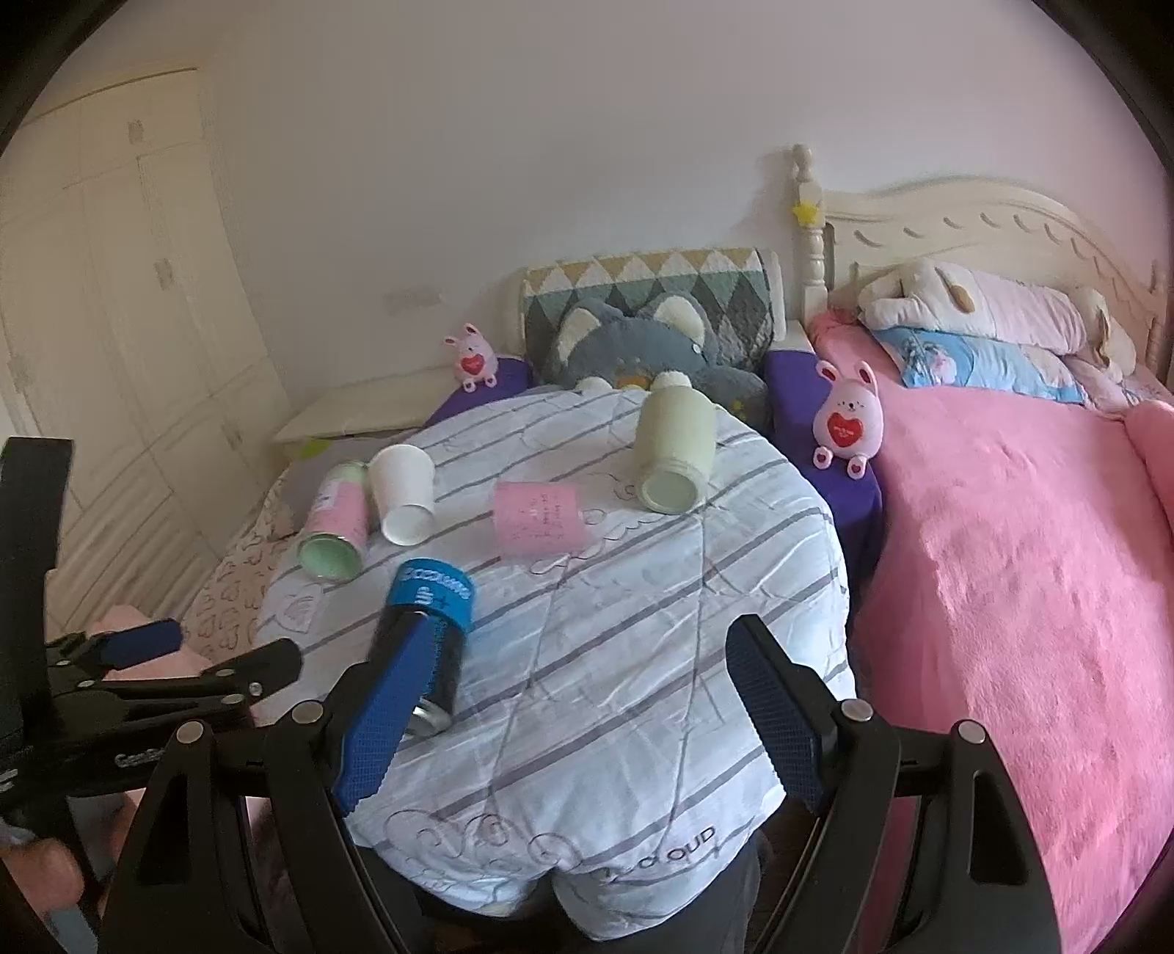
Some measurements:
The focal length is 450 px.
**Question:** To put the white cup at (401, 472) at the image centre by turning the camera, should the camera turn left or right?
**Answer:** left

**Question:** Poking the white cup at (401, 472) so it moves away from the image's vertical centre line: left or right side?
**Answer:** right

